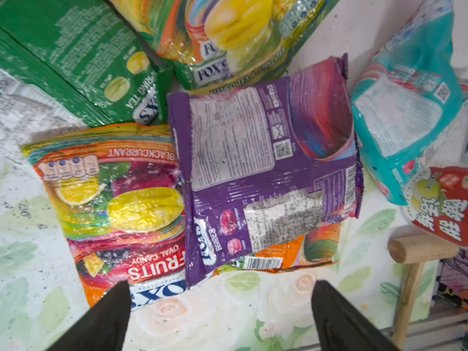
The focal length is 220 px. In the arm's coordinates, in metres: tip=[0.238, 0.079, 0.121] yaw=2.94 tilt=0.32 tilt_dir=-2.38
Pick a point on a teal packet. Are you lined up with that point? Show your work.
Teal packet: pixel (410, 105)
Where the gripper would land: (207, 225)
Offset right in the picture: about 0.171 m
Offset up in the picture: about 0.081 m
Picture right, in the arm's axes = (cos(yaw), sin(yaw)) = (cos(2.94), sin(2.94)) = (-0.980, 0.200)
Picture up, in the arm's axes = (-sin(yaw), cos(yaw)) = (-0.200, -0.980)
Move = offset right * picture right + offset up * picture up = 0.171 * (-0.980, 0.200) + 0.081 * (-0.200, -0.980) = (-0.184, -0.045) m
Goal = tip + move = (0.238, 0.079) + (-0.184, -0.045) = (0.054, 0.034) m
Distance to move = sqrt((-0.184)^2 + (-0.045)^2) = 0.189 m
Lined up (within 0.02 m)? 0.189 >= 0.02, so no
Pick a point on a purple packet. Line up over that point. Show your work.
Purple packet: pixel (267, 152)
Where the gripper would land: (207, 225)
Offset right in the picture: about 0.040 m
Offset up in the picture: about 0.049 m
Picture right, in the arm's axes = (cos(yaw), sin(yaw)) = (cos(2.94), sin(2.94)) = (-0.980, 0.200)
Picture up, in the arm's axes = (-sin(yaw), cos(yaw)) = (-0.200, -0.980)
Move = offset right * picture right + offset up * picture up = 0.040 * (-0.980, 0.200) + 0.049 * (-0.200, -0.980) = (-0.049, -0.040) m
Goal = tip + move = (0.238, 0.079) + (-0.049, -0.040) = (0.189, 0.039) m
Distance to move = sqrt((-0.049)^2 + (-0.040)^2) = 0.063 m
Already lined up (within 0.02 m)? 0.063 >= 0.02, so no
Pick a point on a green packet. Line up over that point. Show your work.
Green packet: pixel (34, 61)
Where the gripper would land: (207, 225)
Offset right in the picture: about -0.102 m
Offset up in the picture: about 0.102 m
Picture right, in the arm's axes = (cos(yaw), sin(yaw)) = (cos(2.94), sin(2.94)) = (-0.980, 0.200)
Picture up, in the arm's axes = (-sin(yaw), cos(yaw)) = (-0.200, -0.980)
Move = offset right * picture right + offset up * picture up = -0.102 * (-0.980, 0.200) + 0.102 * (-0.200, -0.980) = (0.080, -0.120) m
Goal = tip + move = (0.238, 0.079) + (0.080, -0.120) = (0.318, -0.041) m
Distance to move = sqrt(0.080^2 + (-0.120)^2) = 0.144 m
Already lined up (within 0.02 m)? 0.144 >= 0.02, so no
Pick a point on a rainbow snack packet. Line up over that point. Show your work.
Rainbow snack packet: pixel (109, 172)
Where the gripper would land: (207, 225)
Offset right in the picture: about -0.063 m
Offset up in the picture: about 0.037 m
Picture right, in the arm's axes = (cos(yaw), sin(yaw)) = (cos(2.94), sin(2.94)) = (-0.980, 0.200)
Picture up, in the arm's axes = (-sin(yaw), cos(yaw)) = (-0.200, -0.980)
Move = offset right * picture right + offset up * picture up = -0.063 * (-0.980, 0.200) + 0.037 * (-0.200, -0.980) = (0.054, -0.049) m
Goal = tip + move = (0.238, 0.079) + (0.054, -0.049) = (0.292, 0.030) m
Distance to move = sqrt(0.054^2 + (-0.049)^2) = 0.073 m
Already lined up (within 0.02 m)? 0.073 >= 0.02, so no
